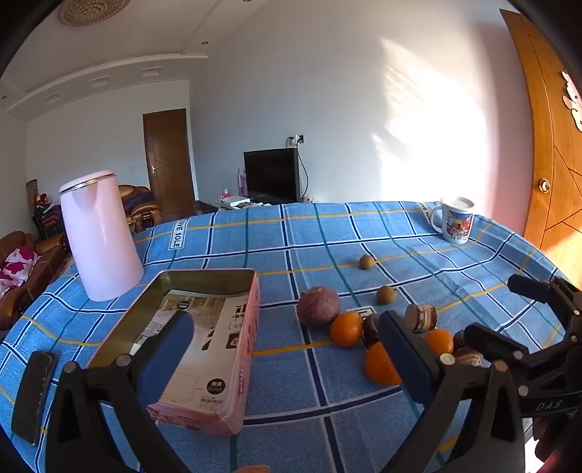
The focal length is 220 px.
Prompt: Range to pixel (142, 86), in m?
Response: 2.647 metres.

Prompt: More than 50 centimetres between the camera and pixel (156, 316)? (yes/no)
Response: No.

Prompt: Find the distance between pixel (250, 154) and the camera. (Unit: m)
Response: 1.997 metres.

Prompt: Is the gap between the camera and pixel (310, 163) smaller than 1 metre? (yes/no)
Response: No.

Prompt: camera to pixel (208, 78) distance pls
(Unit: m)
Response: 2.582 metres.

